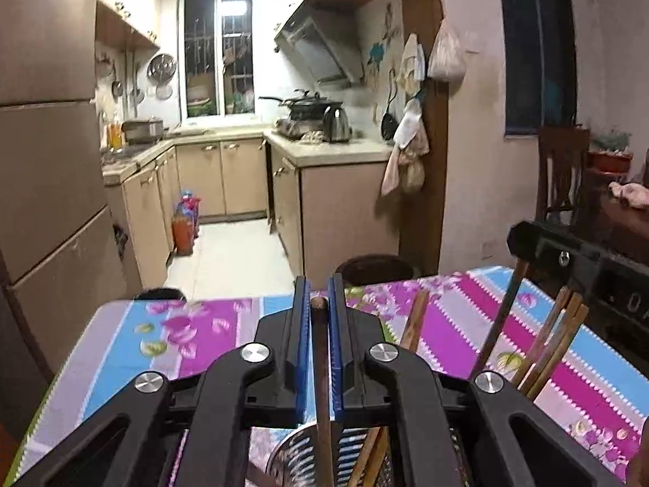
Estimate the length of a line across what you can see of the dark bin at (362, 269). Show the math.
Real size ~ 32.9 cm
Edge pixels: (340, 274), (410, 264)
Size in the image = sqrt((410 - 340)**2 + (274 - 264)**2) = 71 px
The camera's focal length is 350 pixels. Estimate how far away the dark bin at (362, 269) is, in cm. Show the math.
Distance from the camera = focal length * real size / size in the image = 350 * 32.9 / 71 = 162.2 cm
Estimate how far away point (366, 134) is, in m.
2.140
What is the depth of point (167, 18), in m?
2.773
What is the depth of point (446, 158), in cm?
136.7
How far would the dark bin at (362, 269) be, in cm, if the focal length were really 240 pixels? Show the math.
Distance from the camera = focal length * real size / size in the image = 240 * 32.9 / 71 = 111.2 cm
